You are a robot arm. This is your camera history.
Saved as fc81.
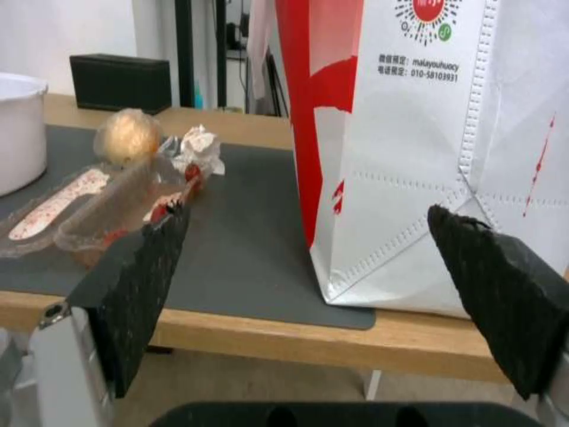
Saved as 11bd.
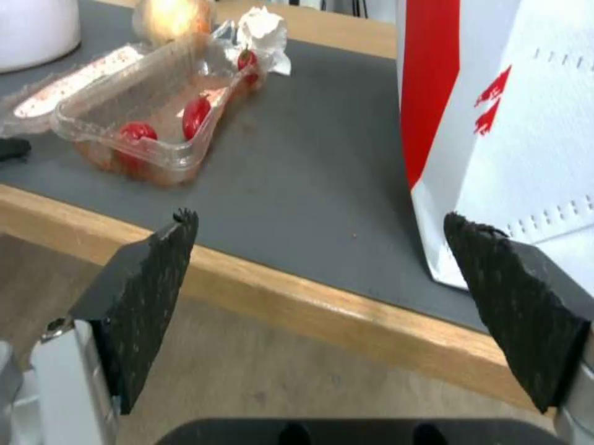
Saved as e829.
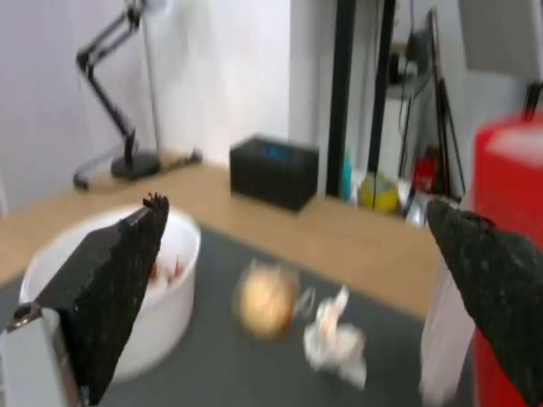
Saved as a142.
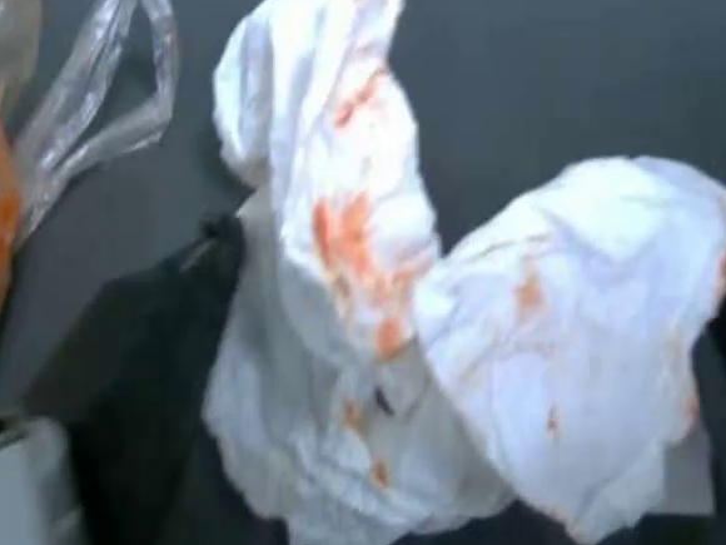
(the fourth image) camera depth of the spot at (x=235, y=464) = 0.11 metres
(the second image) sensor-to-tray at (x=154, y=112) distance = 0.28 metres
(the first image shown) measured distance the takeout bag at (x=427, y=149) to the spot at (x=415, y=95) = 0.03 metres
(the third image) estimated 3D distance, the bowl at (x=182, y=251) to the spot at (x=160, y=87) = 0.70 metres
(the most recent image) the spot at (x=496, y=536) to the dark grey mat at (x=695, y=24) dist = 0.13 metres
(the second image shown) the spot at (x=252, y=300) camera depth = 0.17 metres
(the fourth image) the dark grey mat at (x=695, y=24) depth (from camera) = 0.17 metres
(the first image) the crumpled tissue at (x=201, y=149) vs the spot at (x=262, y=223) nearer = the spot at (x=262, y=223)
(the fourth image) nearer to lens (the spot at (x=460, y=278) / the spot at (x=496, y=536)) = the spot at (x=460, y=278)
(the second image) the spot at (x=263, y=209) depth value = 0.21 metres
